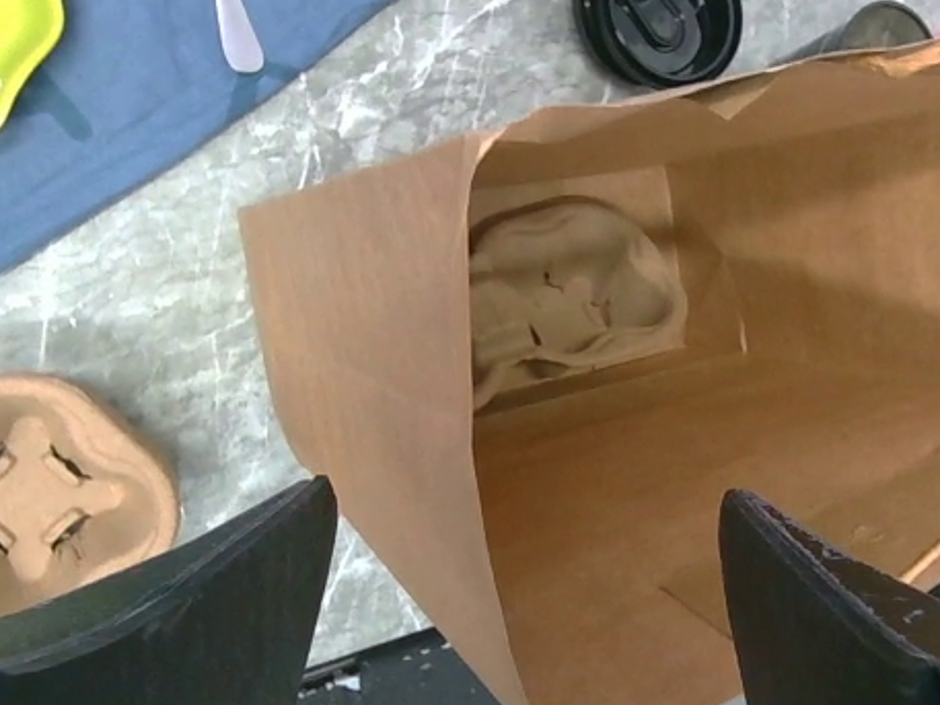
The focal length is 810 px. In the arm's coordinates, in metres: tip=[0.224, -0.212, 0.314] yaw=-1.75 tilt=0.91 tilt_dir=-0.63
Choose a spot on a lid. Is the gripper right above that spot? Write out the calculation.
Lid: at (657, 5)
Where the gripper would land: (310, 410)
Gap right in the image ≈ 0.216 m
Gap up in the image ≈ 0.220 m
Image right, in the arm's axes = (cos(yaw), sin(yaw)) = (cos(-1.75), sin(-1.75)) = (-0.178, -0.984)
Image up, in the arm's axes = (-sin(yaw), cos(yaw)) = (0.984, -0.178)
Move = gap right × image right + gap up × image up = 0.216 × (-0.178, -0.984) + 0.220 × (0.984, -0.178) = (0.178, -0.252) m
Goal = tip + move = (0.224, -0.212) + (0.178, -0.252) = (0.402, -0.464) m
Distance to move = √(0.178² + (-0.252)²) = 0.309 m
Lined up (within 0.02 m)? 0.309 ≥ 0.02, so no
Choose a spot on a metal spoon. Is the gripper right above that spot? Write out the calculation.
Metal spoon: at (241, 46)
Where the gripper would land: (310, 410)
Gap right in the image ≈ -0.007 m
Gap up in the image ≈ 0.167 m
Image right, in the arm's axes = (cos(yaw), sin(yaw)) = (cos(-1.75), sin(-1.75)) = (-0.178, -0.984)
Image up, in the arm's axes = (-sin(yaw), cos(yaw)) = (0.984, -0.178)
Move = gap right × image right + gap up × image up = -0.007 × (-0.178, -0.984) + 0.167 × (0.984, -0.178) = (0.166, -0.023) m
Goal = tip + move = (0.224, -0.212) + (0.166, -0.023) = (0.390, -0.235) m
Distance to move = √(0.166² + (-0.023)²) = 0.168 m
Lined up (within 0.02 m)? 0.168 ≥ 0.02, so no
